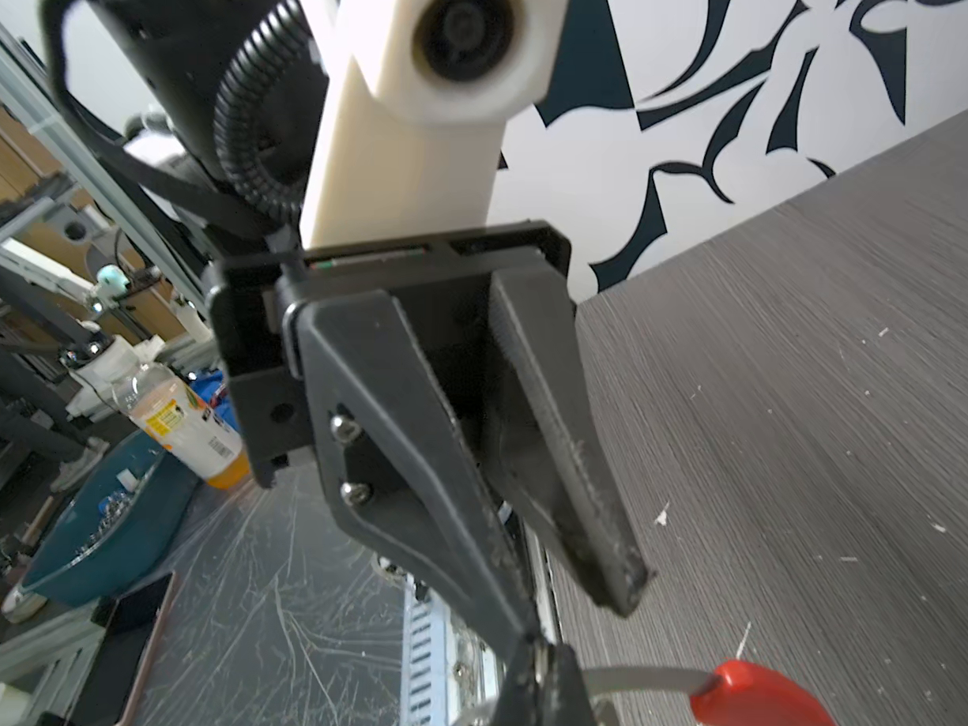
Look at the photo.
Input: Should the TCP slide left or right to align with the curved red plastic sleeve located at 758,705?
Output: Easy: right.
